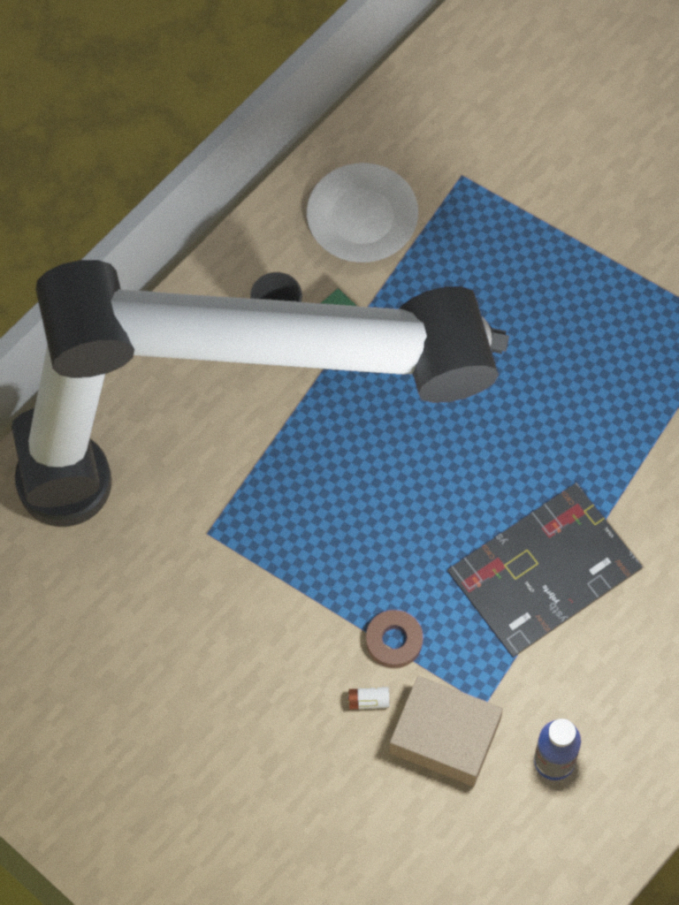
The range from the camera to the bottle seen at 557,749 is nine feet.
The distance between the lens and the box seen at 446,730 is ten feet.
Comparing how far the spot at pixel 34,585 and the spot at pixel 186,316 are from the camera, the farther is the spot at pixel 34,585.
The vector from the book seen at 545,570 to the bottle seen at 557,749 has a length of one foot.
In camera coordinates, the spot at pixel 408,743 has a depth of ten feet.
